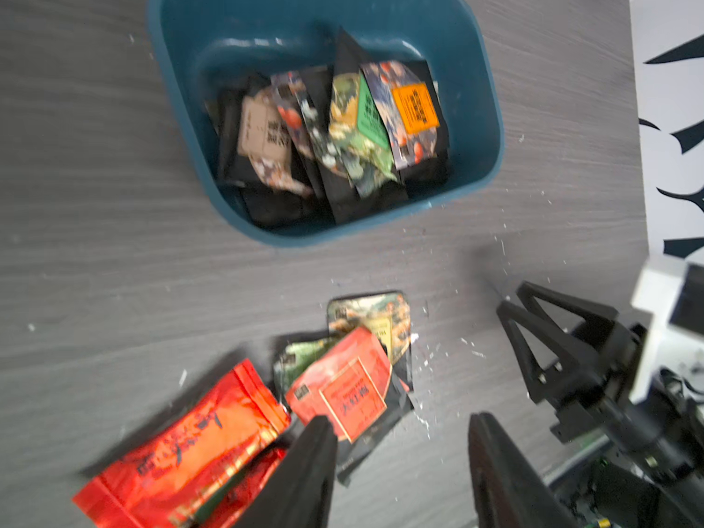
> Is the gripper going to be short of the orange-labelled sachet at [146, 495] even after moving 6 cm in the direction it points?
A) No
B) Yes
A
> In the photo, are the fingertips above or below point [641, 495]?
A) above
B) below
A
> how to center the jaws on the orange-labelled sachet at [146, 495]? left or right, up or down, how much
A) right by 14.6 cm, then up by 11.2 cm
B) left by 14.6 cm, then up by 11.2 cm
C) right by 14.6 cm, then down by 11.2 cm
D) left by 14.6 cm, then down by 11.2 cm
D
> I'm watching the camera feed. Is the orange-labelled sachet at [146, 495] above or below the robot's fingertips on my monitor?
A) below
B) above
A
